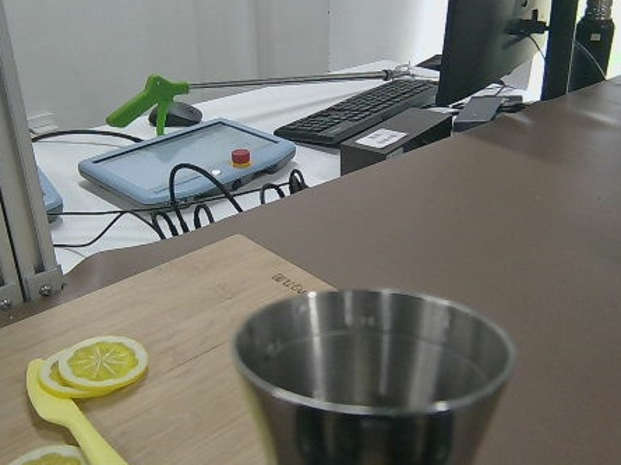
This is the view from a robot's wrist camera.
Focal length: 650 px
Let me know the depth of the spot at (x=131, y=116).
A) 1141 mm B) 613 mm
A)
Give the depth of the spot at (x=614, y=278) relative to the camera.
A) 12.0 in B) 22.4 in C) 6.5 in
B)
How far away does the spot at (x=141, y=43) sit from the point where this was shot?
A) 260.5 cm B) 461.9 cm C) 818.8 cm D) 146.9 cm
A)
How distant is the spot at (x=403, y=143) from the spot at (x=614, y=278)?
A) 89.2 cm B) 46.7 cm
B)
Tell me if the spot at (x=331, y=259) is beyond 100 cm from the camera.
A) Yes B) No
B)
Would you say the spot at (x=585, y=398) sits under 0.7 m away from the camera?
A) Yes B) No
A)
